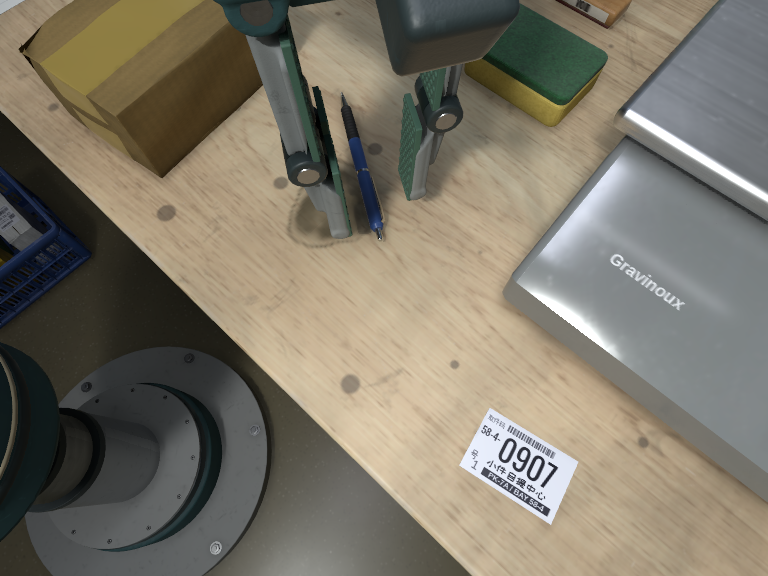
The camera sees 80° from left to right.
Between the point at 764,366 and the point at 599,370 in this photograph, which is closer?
the point at 764,366

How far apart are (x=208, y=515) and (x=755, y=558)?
1.05 m

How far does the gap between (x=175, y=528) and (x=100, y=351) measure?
0.53 meters

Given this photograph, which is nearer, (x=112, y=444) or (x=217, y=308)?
(x=217, y=308)

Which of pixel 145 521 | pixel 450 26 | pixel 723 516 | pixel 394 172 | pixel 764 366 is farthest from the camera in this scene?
pixel 145 521

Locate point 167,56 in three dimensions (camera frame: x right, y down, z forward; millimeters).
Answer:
(-146, -156, 310)

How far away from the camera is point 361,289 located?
32.0 cm

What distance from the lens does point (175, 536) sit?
1.02 metres

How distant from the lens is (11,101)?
384mm

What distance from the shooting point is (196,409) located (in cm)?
105.1

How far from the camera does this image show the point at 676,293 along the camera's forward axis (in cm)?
25.0

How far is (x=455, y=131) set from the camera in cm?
37.2

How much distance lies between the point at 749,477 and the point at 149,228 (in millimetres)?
412

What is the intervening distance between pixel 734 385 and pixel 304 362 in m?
0.24

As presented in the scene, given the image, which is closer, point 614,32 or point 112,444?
point 614,32

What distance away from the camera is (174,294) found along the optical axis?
1.28 m

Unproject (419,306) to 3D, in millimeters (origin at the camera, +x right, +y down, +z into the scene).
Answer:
(24, 13, 316)

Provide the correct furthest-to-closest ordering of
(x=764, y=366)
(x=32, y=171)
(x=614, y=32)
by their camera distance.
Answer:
(x=32, y=171) → (x=614, y=32) → (x=764, y=366)

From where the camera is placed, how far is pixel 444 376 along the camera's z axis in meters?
0.30

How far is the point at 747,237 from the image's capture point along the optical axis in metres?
0.24

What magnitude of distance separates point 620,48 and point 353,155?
0.861ft

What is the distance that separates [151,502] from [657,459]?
98.3 cm

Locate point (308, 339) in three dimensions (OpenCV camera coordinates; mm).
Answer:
(-50, 34, 307)
